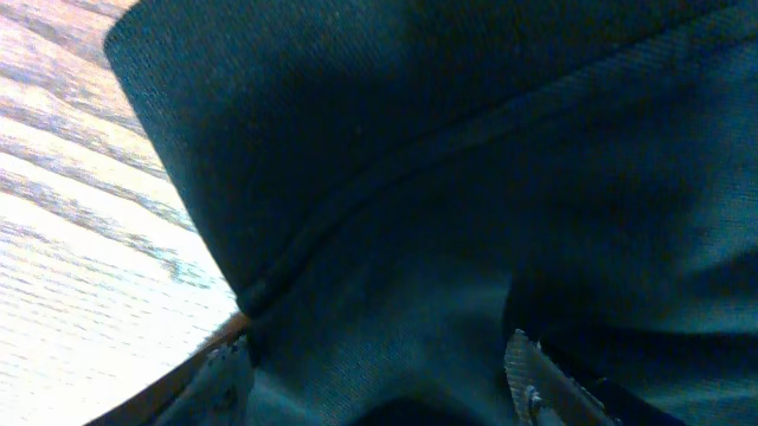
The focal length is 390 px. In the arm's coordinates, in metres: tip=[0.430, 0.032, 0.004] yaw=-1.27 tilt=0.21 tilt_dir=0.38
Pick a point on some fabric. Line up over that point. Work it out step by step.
Fabric: at (430, 169)
Spot straight below the gripper: (379, 325)
Gap right in the picture ≈ 0.012 m
Gap up in the picture ≈ 0.043 m
Picture right, in the arm's axes = (cos(yaw), sin(yaw)) = (cos(-1.27), sin(-1.27)) = (0.296, -0.955)
Picture up, in the arm's axes = (-sin(yaw), cos(yaw)) = (0.955, 0.296)
Move = gap right × picture right + gap up × picture up = 0.012 × (0.296, -0.955) + 0.043 × (0.955, 0.296) = (0.045, 0.001) m
Goal = tip + move = (0.430, 0.032) + (0.045, 0.001) = (0.475, 0.033) m
Length of the move = √(0.045² + 0.001²) = 0.045 m
Lined up before moving (within 0.02 m)? 0.045 ≥ 0.02, so no
